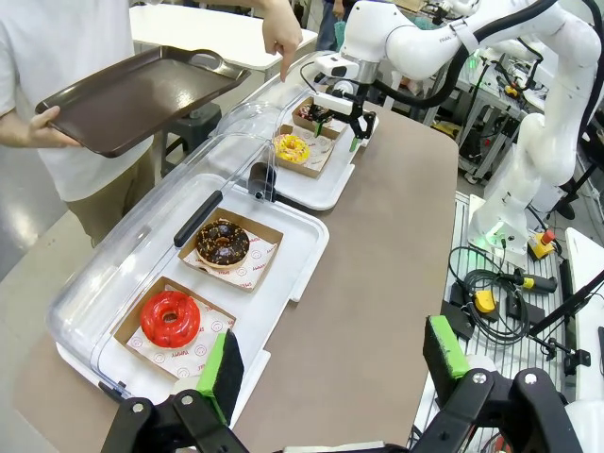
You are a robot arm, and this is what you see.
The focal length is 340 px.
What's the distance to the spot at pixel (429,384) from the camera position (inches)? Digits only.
25.5

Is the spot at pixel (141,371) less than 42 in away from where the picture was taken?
Yes

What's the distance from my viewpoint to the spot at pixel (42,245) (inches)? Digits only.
57.5

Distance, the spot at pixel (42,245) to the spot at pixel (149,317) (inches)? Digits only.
60.1

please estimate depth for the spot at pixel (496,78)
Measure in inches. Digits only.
83.0

